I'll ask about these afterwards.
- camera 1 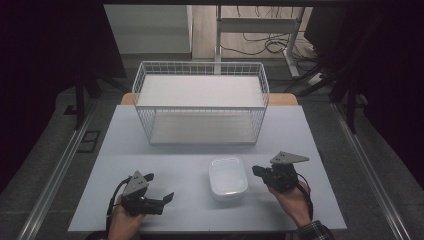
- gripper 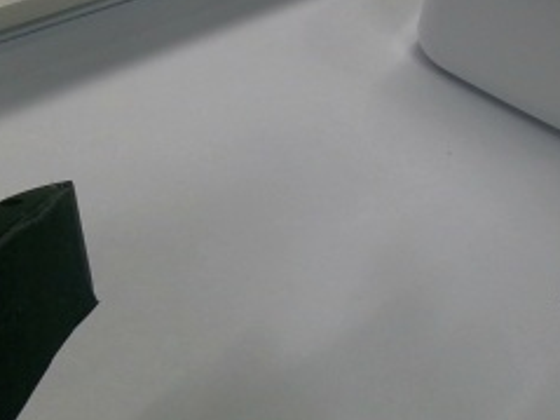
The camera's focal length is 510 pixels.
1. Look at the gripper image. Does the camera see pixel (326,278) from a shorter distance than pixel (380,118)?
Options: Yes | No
Yes
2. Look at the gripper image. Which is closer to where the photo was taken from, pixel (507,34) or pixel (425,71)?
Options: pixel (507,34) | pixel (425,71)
pixel (507,34)
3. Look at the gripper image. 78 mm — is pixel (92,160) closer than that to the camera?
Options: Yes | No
No
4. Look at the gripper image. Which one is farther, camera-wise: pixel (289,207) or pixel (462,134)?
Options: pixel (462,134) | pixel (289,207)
pixel (462,134)
